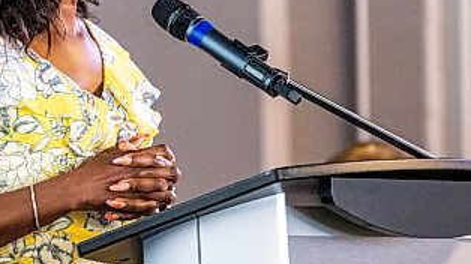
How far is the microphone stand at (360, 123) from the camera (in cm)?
529.0
